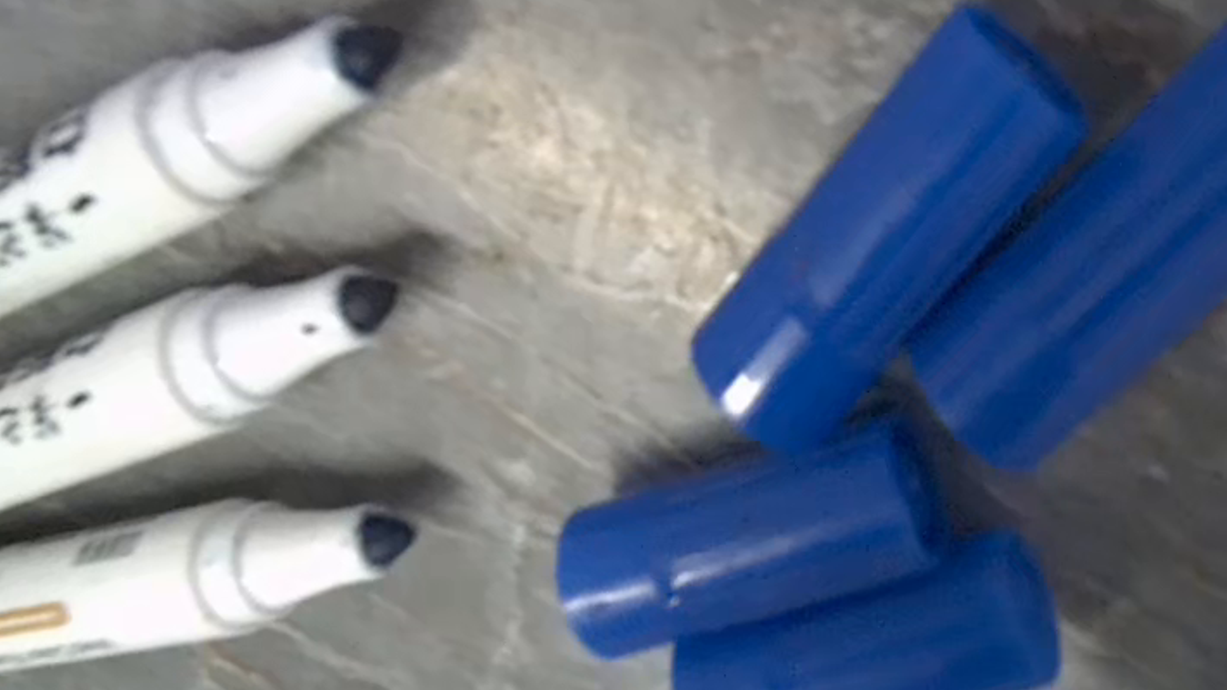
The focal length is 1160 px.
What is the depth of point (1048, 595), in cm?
10.2
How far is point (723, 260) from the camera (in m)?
0.103
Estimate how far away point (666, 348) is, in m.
0.108
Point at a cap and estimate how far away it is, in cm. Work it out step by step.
Pixel: (973, 123)
Opposite edges: (728, 416), (1036, 53)
Apparent size = √((1036 - 728)² + (416 - 53)²) = 476 px
Real size ≈ 3.5 cm
Distance = focal length · real size / apparent size = 1160 · 3.5 / 476 = 8.5 cm
